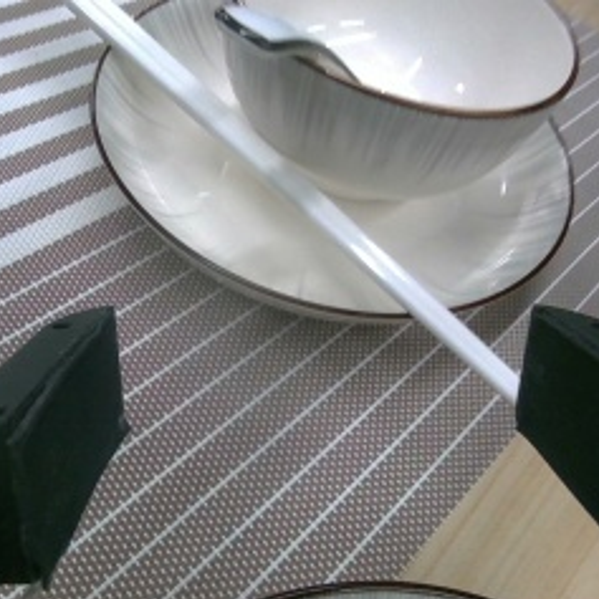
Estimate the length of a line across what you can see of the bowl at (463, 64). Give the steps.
Actual size: about 9.5 cm
Opposite edges: (238, 99), (559, 99)
Apparent size = 559 - 238 = 321 px
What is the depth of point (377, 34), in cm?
21.9
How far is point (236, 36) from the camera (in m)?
0.12
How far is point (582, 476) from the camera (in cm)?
8.1
